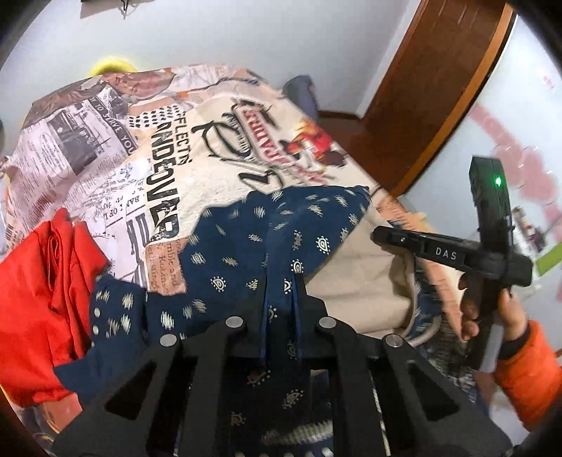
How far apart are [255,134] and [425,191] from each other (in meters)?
1.07

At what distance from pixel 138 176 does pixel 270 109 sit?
314 millimetres

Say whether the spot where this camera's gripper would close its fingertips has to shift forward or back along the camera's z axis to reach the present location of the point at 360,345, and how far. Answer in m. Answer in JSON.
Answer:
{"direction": "back", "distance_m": 0.066}

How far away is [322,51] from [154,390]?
68.63 inches

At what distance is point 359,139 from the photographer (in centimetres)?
166.6

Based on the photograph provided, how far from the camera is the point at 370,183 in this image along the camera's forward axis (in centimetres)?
41.2

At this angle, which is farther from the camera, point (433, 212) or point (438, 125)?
point (438, 125)

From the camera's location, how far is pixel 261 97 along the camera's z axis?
446 mm

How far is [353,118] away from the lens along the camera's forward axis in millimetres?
1889

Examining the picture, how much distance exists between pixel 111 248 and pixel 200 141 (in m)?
0.23

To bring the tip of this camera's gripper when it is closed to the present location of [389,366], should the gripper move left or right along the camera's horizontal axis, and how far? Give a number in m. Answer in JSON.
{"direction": "right", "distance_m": 0.037}

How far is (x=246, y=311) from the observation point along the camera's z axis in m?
0.09

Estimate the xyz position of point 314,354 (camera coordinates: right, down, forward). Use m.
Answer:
(0.012, 0.045, 0.065)

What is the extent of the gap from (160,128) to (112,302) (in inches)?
13.10

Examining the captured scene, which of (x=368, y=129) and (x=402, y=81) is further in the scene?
(x=368, y=129)

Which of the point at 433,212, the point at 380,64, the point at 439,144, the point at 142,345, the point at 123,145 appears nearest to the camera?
the point at 142,345

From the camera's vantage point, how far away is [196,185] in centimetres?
24.5

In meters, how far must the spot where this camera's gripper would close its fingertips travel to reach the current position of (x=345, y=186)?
0.31

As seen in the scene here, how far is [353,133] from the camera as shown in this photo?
66.75 inches

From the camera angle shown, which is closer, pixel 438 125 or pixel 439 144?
pixel 439 144

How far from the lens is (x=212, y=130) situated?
0.34 m

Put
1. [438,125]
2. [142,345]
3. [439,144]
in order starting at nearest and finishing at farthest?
[142,345] → [439,144] → [438,125]

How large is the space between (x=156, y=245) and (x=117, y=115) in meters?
0.34

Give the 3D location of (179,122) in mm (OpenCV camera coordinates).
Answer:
(-192, -196, 337)

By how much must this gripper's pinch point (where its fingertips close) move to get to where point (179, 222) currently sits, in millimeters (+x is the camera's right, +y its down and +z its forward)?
(-111, -39, 86)

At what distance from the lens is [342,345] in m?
0.07

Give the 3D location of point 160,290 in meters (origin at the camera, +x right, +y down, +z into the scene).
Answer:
(-0.116, 0.061, 0.177)
